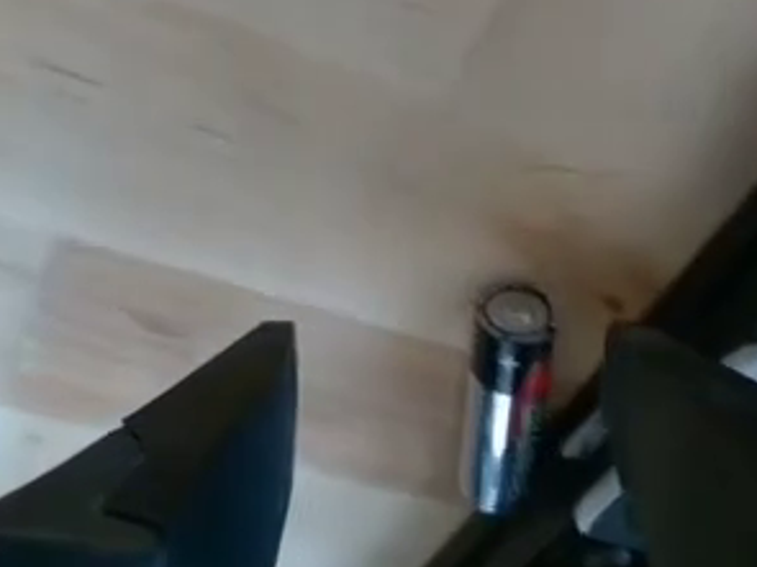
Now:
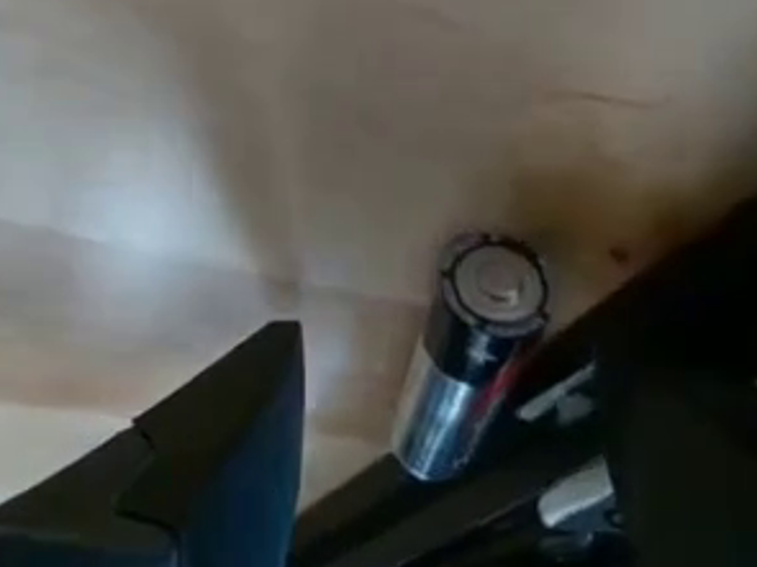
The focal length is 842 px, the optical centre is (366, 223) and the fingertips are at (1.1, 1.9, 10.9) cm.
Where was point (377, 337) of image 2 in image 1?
[443, 385]
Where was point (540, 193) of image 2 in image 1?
[537, 246]
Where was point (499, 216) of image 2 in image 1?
[512, 267]
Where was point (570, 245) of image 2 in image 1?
[570, 289]
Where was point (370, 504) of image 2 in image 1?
[456, 563]
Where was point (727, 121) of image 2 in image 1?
[662, 188]
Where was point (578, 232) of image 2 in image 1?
[574, 279]
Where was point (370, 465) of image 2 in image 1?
[460, 528]
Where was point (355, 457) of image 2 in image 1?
[444, 521]
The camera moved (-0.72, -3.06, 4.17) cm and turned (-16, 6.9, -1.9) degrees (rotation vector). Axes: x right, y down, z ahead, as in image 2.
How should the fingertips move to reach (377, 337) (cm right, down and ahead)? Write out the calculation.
Match in image 1: (443, 385)
Lens distortion: small
Without the rotation = (443, 385) rotated by (16, -6.9, 1.9) degrees = (339, 148)
Disparity in y = 148 − 337 = -189 px
Pixels from centre = 148 − 223 = -75 px
Depth = (focal length × move down − pixels from centre × move ahead) / disparity = (842 × (-3.06) − (-75) × 4.17) / (-189) = (-2576.52 − (-312.75)) / (-189) = -2263.77 / (-189) = 12.0 cm
Right of the camera = (x − centre x) × depth / focal length = (377 − 366) × 12.0 / 842 = 0.2 cm
Down from the camera = (y − centre y) × depth / focal length = (337 − 223) × 12.0 / 842 = 1.6 cm
From the fingertips = (right, down, depth) − fingertips = (0.2, 1.6, 12.0) − (1.1, 1.9, 10.9) = (-0.9, -0.3, 1.1) cm
Is that point where the fingertips would close? maybe
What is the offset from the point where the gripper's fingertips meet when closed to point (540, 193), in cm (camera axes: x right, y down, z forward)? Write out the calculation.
Match in image 1: (537, 246)
Lens distortion: small
Without the rotation = (537, 246) rotated by (16, -6.9, 1.9) degrees = (440, 12)
Disparity in y = 12 − 193 = -181 px
Pixels from centre = 12 − 223 = -211 px
Depth = (focal length × move down − pixels from centre × move ahead) / disparity = (842 × (-3.06) − (-211) × 4.17) / (-181) = (-2576.52 − (-879.87)) / (-181) = -1696.65 / (-181) = 9.4 cm
Right of the camera = (x − centre x) × depth / focal length = (540 − 366) × 9.4 / 842 = 1.9 cm
Down from the camera = (y − centre y) × depth / focal length = (193 − 223) × 9.4 / 842 = -0.3 cm
From the fingertips = (right, down, depth) − fingertips = (1.9, -0.3, 9.4) − (1.1, 1.9, 10.9) = (0.8, -2.2, -1.5) cm
Is that point where the fingertips would close? no
